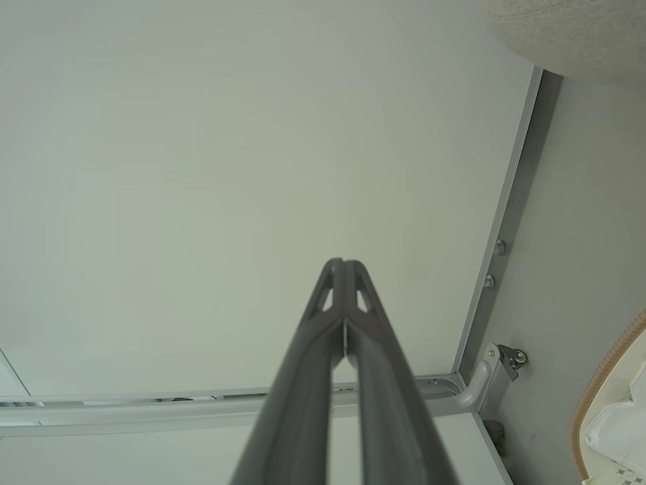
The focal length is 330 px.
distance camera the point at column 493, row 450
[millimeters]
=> 719 millimetres
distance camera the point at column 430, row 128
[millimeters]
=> 611 millimetres
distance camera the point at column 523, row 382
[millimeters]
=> 736 millimetres
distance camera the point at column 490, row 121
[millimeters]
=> 607 millimetres
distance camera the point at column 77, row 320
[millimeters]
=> 764 millimetres
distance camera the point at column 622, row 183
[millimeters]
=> 480 millimetres
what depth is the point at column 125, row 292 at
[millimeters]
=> 736 millimetres
